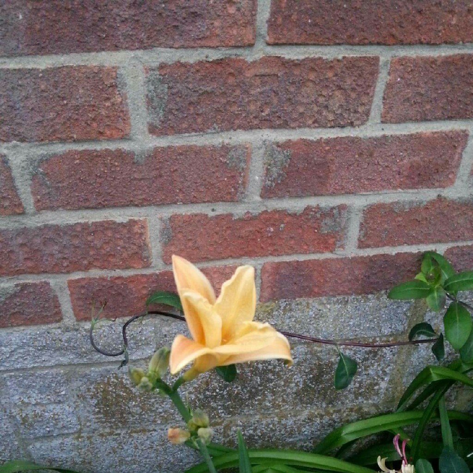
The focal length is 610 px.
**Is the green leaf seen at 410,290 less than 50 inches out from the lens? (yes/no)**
yes

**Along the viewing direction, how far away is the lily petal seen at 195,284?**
18.5 inches

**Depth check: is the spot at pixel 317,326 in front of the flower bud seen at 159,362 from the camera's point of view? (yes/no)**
no

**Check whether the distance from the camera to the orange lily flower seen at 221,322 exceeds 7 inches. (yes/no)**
yes

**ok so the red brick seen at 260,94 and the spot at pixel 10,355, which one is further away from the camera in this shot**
the spot at pixel 10,355

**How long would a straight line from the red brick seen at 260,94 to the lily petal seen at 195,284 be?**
8.0 inches

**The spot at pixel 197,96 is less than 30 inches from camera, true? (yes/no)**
yes

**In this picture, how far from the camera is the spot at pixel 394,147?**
23.8 inches

